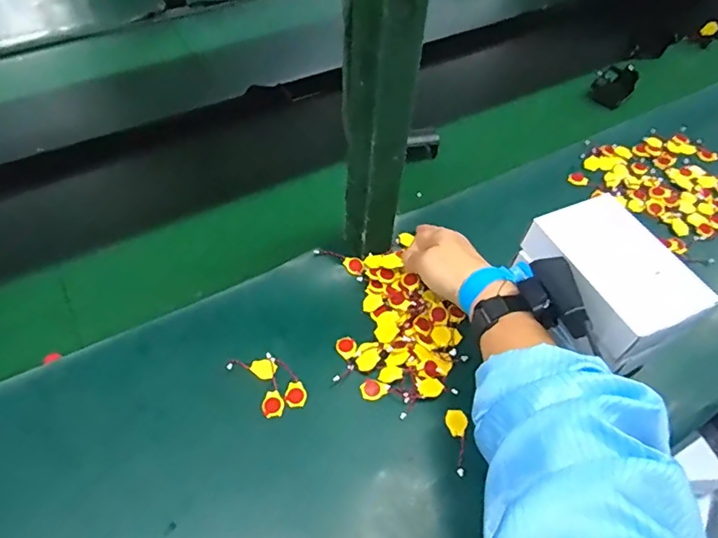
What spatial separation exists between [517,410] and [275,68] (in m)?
0.829

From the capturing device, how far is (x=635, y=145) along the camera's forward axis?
738 millimetres

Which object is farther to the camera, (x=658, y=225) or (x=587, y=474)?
(x=658, y=225)

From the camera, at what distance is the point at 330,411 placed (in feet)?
1.533

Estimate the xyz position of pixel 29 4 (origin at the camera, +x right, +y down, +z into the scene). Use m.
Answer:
(-0.758, -0.607, 1.111)

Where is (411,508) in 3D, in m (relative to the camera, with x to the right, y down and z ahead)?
(0.044, 0.206, 0.429)

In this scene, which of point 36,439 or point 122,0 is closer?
point 36,439

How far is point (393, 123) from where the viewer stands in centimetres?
43.8

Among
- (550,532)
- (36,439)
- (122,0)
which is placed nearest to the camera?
(550,532)

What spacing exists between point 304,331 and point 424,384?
0.133 m

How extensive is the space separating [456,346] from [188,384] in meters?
0.266

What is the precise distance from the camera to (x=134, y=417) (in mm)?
449

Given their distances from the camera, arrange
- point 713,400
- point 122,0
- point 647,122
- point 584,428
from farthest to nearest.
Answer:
point 122,0
point 647,122
point 713,400
point 584,428

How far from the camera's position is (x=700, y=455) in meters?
0.586

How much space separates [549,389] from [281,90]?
62.9 centimetres

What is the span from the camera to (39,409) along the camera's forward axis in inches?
17.43

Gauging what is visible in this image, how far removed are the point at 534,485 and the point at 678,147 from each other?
66.0 cm

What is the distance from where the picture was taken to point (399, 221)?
1.946 feet

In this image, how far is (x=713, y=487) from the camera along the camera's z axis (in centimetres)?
59.7

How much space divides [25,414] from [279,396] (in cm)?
23.0

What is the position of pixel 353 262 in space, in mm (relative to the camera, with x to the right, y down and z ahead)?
(-7, -7, 558)

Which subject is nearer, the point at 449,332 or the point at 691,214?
the point at 449,332

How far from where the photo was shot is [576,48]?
1.256m
